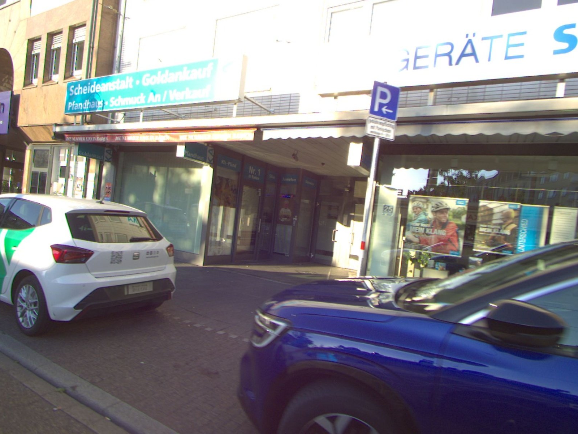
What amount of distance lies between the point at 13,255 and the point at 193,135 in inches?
170

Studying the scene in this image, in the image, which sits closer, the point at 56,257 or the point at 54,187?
the point at 56,257

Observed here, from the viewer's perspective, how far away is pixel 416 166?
8141 millimetres

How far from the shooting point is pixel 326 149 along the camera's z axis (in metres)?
7.95

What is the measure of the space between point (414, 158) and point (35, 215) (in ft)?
21.3

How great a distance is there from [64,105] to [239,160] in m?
6.42

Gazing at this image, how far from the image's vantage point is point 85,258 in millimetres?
3538

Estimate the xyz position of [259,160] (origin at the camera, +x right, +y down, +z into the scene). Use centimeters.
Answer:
(-88, -159, 1051)

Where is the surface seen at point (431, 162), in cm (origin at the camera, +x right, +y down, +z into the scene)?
(296, -109, 756)

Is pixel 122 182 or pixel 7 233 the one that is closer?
pixel 7 233

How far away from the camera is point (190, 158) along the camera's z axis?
8012 mm

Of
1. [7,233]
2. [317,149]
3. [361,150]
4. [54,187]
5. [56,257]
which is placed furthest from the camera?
[54,187]

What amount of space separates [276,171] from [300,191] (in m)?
0.99

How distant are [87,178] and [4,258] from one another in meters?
8.36

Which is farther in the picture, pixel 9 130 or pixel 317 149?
pixel 9 130

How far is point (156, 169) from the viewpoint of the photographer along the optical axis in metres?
10.2

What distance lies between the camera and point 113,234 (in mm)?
3976

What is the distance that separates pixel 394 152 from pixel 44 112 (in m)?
11.8

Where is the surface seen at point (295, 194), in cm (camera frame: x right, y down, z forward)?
(20, -69, 1136)

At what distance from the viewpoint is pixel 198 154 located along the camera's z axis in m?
8.26

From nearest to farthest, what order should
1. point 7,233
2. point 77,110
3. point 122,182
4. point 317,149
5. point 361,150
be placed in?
point 7,233
point 361,150
point 317,149
point 77,110
point 122,182

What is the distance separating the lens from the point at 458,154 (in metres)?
6.23

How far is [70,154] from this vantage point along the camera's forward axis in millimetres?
12173
